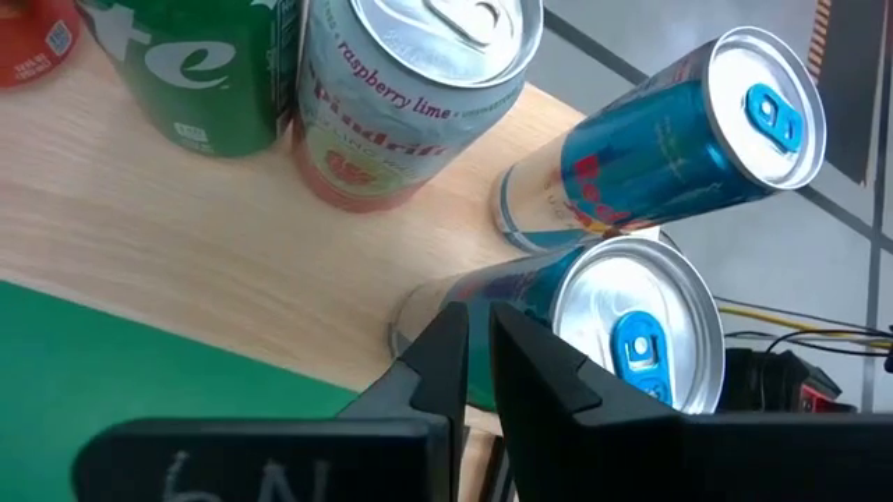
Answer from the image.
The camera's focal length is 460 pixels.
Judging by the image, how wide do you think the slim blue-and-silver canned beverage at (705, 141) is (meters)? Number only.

0.047

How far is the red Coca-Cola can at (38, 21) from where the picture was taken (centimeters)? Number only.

15.6

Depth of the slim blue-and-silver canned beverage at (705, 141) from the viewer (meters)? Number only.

0.130

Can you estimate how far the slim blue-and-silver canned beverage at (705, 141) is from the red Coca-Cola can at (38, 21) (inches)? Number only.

8.8

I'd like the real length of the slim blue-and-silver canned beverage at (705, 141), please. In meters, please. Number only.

0.135

